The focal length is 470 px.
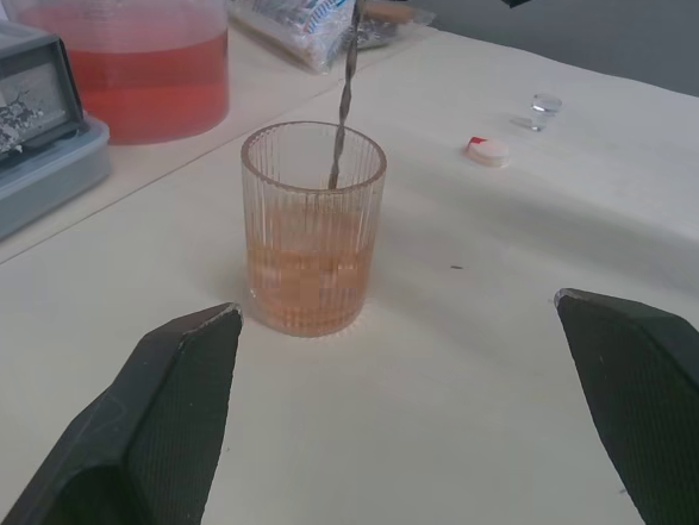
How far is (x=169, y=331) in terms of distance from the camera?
0.077 meters

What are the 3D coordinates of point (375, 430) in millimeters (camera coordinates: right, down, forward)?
(13, 78, 217)

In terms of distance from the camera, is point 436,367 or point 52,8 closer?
point 436,367

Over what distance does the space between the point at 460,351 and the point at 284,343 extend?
0.315ft

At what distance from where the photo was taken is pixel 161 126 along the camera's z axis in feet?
1.257

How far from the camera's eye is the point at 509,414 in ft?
0.745

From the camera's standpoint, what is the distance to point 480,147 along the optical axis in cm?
41.9

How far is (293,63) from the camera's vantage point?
55.4 centimetres

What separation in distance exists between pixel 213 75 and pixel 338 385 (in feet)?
0.974

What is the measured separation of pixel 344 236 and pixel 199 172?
0.200m

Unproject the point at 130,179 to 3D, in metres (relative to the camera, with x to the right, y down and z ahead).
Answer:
(-0.166, -0.064, 0.358)

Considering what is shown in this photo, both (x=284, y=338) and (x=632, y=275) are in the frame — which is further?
(x=632, y=275)

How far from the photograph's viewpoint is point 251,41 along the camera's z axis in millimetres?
607

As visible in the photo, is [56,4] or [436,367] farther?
[56,4]

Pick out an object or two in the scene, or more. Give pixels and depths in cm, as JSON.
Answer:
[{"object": "liquid", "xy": [309, 286], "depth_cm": 23.4}]

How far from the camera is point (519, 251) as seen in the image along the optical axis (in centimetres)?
32.5

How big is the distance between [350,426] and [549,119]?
1.370 feet

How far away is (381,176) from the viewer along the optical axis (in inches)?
8.59
